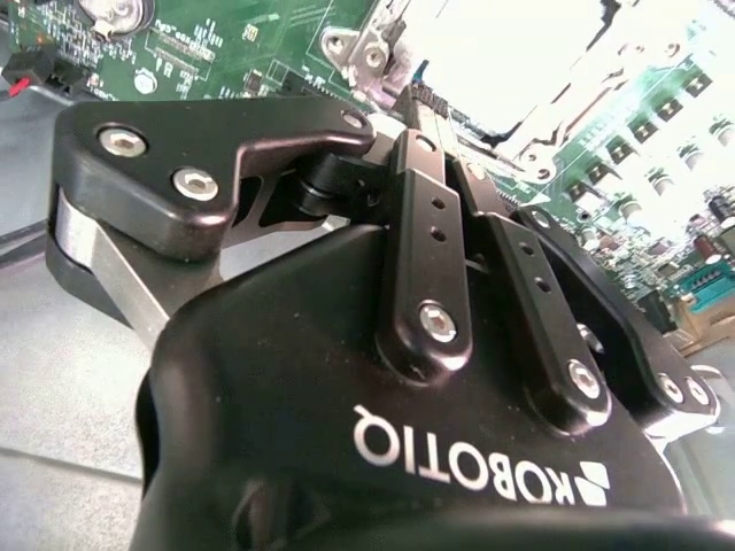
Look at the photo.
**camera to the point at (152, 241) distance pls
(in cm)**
about 7.0 cm

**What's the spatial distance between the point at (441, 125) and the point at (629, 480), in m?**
about 0.099 m

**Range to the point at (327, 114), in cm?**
about 10.3 cm

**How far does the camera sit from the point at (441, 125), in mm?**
about 131 mm

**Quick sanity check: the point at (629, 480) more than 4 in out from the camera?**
no

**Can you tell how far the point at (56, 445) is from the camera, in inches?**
about 3.9 in

